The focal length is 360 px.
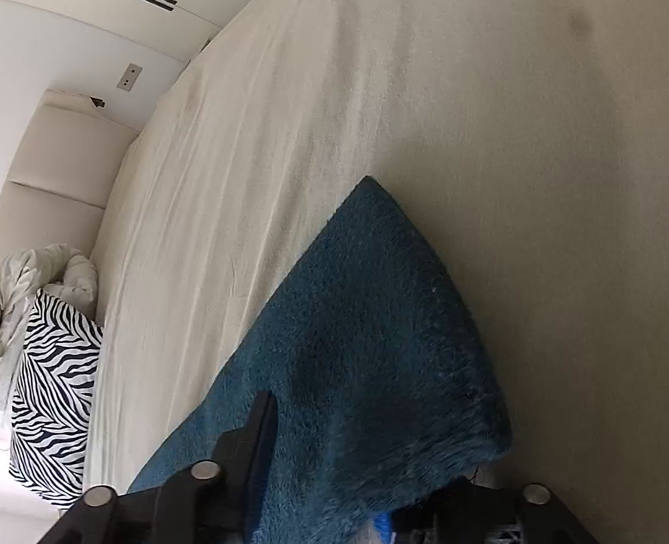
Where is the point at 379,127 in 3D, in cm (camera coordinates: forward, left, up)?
(16.5, -2.2, 7.0)

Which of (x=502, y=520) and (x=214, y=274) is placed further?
(x=214, y=274)

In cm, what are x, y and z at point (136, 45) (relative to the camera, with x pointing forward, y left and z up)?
(161.8, 114.2, 139.5)

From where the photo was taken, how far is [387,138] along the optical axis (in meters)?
0.160

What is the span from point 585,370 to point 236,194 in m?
0.255

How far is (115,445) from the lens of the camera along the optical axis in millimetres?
383

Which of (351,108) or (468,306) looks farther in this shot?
(351,108)

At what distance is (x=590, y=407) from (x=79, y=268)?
1112 mm

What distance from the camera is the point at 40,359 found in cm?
64.6

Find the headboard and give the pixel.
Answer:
(56, 166)

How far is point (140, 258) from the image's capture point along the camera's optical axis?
0.473m

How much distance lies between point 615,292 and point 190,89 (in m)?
0.797

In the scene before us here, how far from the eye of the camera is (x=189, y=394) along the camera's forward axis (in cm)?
23.6

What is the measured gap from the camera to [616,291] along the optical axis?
0.077 m

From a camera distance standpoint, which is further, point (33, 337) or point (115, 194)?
point (115, 194)

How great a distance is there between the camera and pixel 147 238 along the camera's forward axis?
478mm

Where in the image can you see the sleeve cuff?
(372,353)

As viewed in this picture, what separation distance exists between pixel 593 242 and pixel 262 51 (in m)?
0.405

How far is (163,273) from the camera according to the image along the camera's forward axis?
1.186 feet
